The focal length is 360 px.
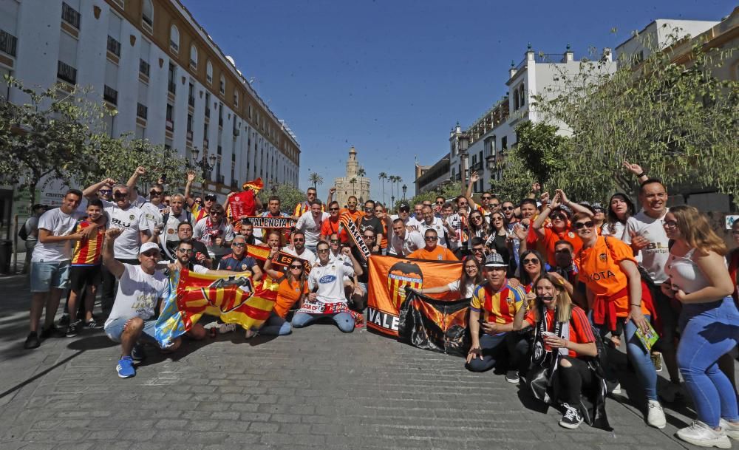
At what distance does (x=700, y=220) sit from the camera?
2.98 metres

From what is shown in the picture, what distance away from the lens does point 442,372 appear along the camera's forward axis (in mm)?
4309

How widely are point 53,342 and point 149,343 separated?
1.76m

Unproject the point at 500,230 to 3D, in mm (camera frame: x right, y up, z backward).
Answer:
(2379, -94, -6586)

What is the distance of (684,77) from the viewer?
11023 mm

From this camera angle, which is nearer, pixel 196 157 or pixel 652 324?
pixel 652 324

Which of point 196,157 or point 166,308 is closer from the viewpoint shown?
point 166,308

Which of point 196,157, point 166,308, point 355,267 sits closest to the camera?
point 166,308

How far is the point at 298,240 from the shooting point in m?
6.71

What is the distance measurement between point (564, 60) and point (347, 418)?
36.9 m

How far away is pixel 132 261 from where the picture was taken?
5984mm

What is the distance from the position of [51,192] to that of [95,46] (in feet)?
32.4

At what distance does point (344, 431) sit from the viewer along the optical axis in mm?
2988

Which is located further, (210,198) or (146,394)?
(210,198)

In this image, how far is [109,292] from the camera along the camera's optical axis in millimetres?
6664

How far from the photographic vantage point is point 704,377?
9.78ft

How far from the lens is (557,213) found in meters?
5.33

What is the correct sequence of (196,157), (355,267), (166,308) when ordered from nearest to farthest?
(166,308) < (355,267) < (196,157)

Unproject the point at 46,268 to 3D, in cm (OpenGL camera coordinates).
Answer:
(-432, -58, -485)

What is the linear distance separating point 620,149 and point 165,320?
12135 mm

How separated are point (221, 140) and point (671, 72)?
129 ft

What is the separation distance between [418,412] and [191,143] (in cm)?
3601

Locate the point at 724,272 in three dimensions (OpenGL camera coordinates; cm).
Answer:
(279, -37, -285)
